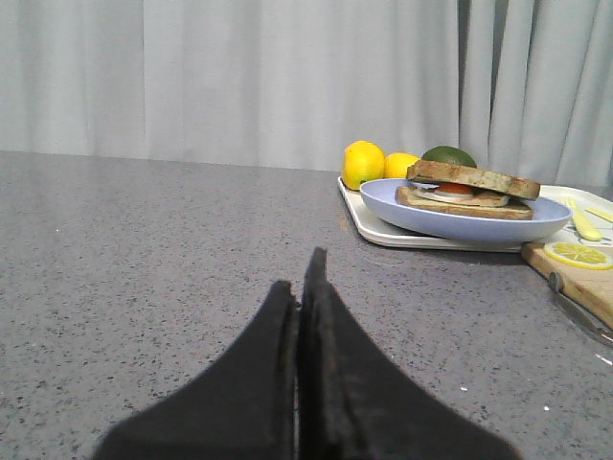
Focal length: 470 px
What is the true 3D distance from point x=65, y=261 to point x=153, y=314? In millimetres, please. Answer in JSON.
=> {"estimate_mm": 123}
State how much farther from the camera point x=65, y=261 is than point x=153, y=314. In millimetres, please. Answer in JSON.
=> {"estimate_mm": 72}
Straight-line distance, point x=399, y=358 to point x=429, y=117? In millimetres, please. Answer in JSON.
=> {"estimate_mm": 567}
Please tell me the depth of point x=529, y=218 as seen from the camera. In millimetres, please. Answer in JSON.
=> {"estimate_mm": 503}
